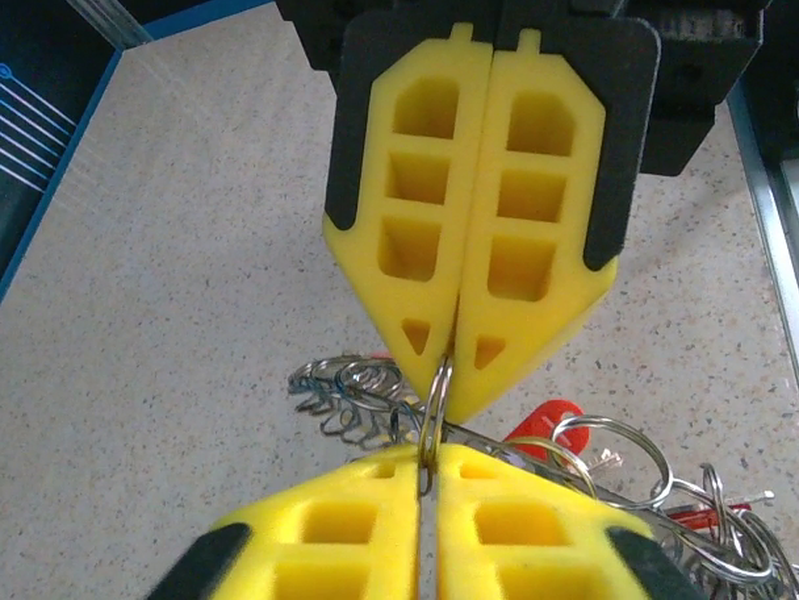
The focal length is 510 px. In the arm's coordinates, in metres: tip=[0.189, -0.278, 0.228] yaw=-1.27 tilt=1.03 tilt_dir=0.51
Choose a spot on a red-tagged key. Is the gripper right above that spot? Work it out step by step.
Red-tagged key: at (539, 421)
Where the gripper would land: (567, 541)
Offset right in the image ≈ -0.005 m
Offset up in the image ≈ 0.060 m
Image right, in the arm's axes = (cos(yaw), sin(yaw)) = (cos(-1.27), sin(-1.27)) = (0.296, -0.955)
Image up, in the arm's axes = (-sin(yaw), cos(yaw)) = (0.955, 0.296)
Move = offset right × image right + offset up × image up = -0.005 × (0.296, -0.955) + 0.060 × (0.955, 0.296) = (0.056, 0.023) m
Target = tip + move = (0.189, -0.278) + (0.056, 0.023) = (0.245, -0.255) m
Distance to move = √(0.056² + 0.023²) = 0.061 m
Lined up (within 0.02 m)? 0.061 ≥ 0.02, so no
